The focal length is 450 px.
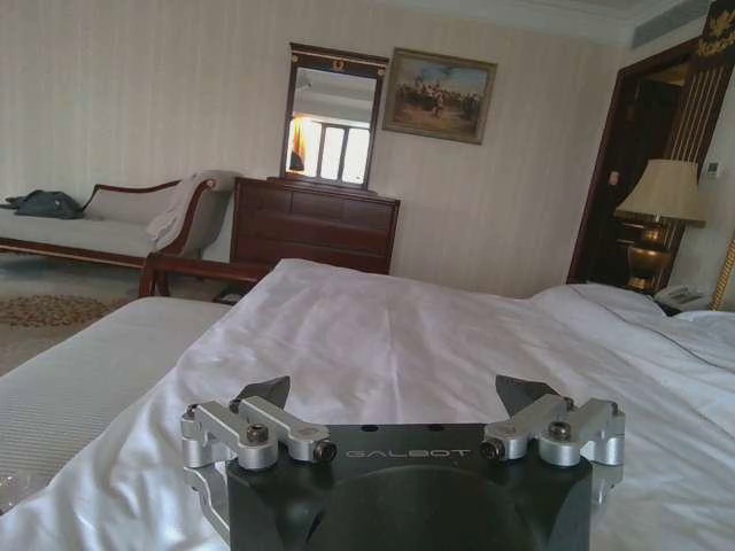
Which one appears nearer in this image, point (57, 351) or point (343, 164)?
point (57, 351)

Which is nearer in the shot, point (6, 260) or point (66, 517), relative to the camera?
point (66, 517)

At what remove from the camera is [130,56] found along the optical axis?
339.1cm

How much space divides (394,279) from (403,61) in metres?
2.44

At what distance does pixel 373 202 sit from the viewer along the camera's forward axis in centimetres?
323.6

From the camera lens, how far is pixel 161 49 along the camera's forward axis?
3390 mm

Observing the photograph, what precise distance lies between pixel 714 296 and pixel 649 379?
1.64 meters

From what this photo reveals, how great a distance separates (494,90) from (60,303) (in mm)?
3377

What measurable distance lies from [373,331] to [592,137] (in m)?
3.38

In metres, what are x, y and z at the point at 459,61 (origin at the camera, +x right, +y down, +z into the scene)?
(0.692, -1.711, 3.487)

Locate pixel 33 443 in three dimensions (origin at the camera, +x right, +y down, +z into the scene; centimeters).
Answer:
(-59.9, 28.8, 79.8)

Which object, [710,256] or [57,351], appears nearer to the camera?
[57,351]

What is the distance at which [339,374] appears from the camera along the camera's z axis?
853 millimetres

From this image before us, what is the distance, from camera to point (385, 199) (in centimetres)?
323.7

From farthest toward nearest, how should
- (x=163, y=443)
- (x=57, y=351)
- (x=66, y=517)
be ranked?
(x=57, y=351), (x=163, y=443), (x=66, y=517)

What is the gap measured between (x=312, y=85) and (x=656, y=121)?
2618mm

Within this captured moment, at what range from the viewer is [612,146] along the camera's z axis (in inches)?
139.52

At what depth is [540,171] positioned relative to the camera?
12.123ft

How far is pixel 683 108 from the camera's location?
2700 mm

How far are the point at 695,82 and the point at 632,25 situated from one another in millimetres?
1110

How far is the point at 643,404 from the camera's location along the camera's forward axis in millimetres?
918

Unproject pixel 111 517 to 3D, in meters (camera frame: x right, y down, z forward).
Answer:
(-0.254, 0.231, 0.441)

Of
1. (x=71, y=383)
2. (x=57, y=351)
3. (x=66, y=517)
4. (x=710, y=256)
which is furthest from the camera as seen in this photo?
(x=710, y=256)
